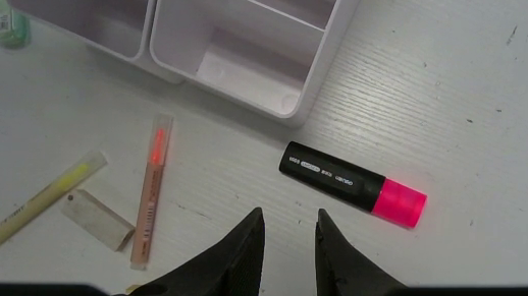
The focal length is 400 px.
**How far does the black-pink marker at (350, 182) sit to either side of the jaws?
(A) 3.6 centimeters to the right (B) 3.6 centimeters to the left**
A

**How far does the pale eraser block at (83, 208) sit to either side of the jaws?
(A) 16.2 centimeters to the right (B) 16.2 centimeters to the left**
B

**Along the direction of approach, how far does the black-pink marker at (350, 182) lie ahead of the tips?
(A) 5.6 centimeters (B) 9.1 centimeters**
B

